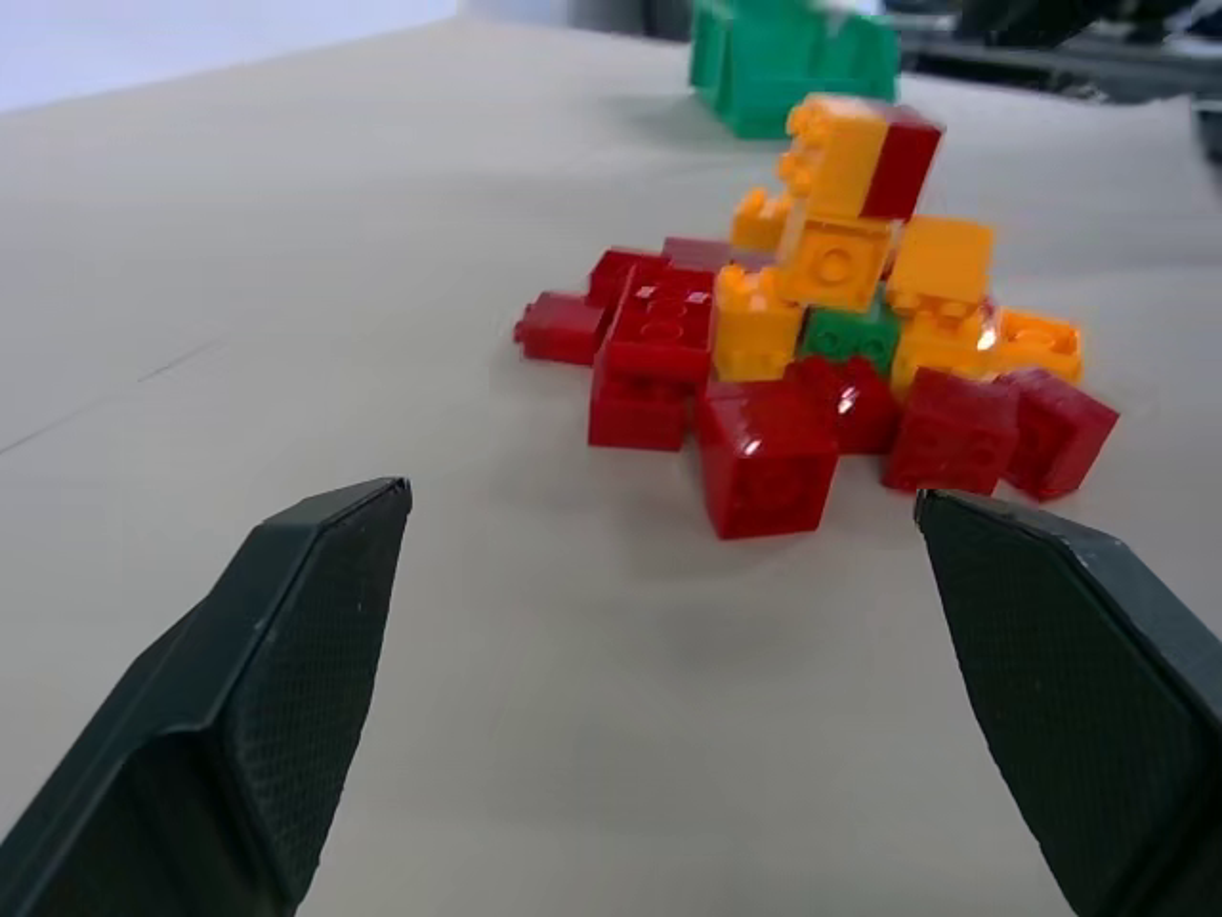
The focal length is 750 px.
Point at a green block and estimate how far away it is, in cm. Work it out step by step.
Pixel: (837, 335)
Edges: (811, 313), (898, 335)
Apparent size = sqrt((898 - 811)^2 + (335 - 313)^2) = 90 px
Physical size: about 2.8 cm
Distance from the camera = focal length * physical size / apparent size = 750 * 2.8 / 90 = 23.3 cm
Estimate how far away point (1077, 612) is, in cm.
6.8
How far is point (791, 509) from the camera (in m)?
0.195
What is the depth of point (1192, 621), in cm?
6.4
